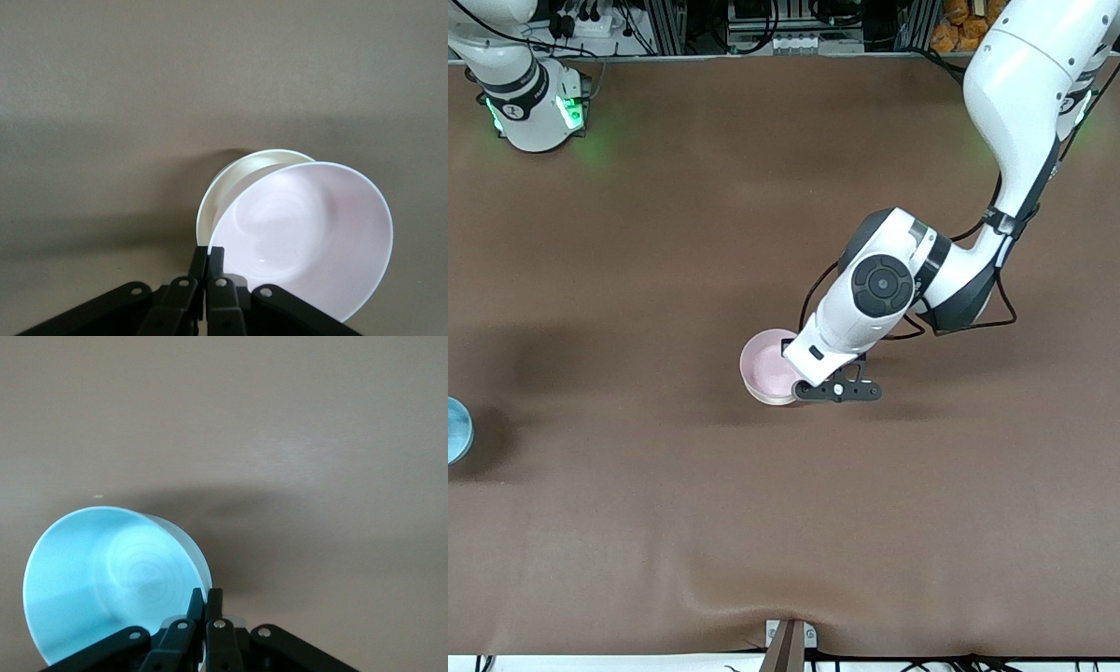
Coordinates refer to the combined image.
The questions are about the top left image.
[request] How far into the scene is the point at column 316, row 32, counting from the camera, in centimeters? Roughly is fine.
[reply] 22 cm.
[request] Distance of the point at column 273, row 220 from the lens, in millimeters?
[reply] 190 mm.
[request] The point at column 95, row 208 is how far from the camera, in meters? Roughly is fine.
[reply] 0.22 m.
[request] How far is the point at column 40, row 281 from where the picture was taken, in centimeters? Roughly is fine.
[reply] 22 cm.
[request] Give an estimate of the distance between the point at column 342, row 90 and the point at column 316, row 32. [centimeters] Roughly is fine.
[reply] 5 cm.
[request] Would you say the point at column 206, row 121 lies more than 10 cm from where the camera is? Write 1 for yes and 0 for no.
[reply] 1
